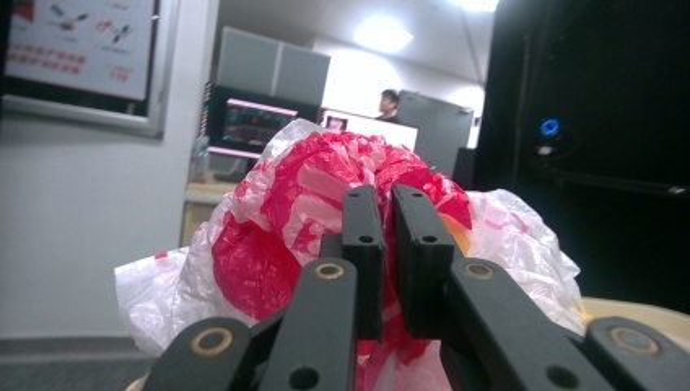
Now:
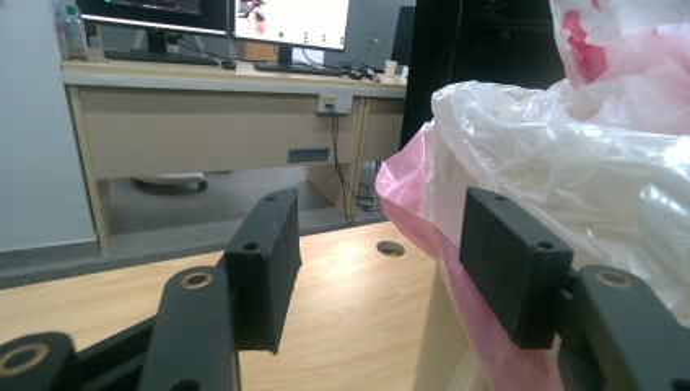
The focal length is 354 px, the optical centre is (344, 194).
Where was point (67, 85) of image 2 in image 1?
[187, 202]
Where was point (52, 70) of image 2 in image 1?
[179, 190]
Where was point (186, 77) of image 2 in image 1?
hidden
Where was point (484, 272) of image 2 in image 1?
on the gripper
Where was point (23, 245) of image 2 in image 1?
[114, 331]
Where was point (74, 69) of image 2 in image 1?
[194, 189]
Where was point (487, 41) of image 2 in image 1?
[542, 187]
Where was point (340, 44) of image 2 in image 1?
hidden
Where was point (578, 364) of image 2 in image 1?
on the gripper
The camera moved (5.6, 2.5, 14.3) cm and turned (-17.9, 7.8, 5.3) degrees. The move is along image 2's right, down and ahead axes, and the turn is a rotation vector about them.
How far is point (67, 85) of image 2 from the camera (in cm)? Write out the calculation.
Match in image 1: (187, 202)
Lens distortion: small
Without the rotation = (187, 202) rotated by (17.9, -7.8, -5.3) degrees = (114, 104)
Parallax in x = 114 - 67 = 47 px
Pixels from centre = 114 - 344 = -230 px
Depth = (focal length · move right - pixels from centre · move ahead) / parallax = (354 · 5.6 - (-230) · 14.3) / 47 = (1982.4 - (-3289)) / 47 = 5271.4 / 47 = 112.2 cm
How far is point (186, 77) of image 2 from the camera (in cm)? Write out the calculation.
Match in image 1: hidden, so can't triangulate
Estimated depth ≈ 126.7 cm
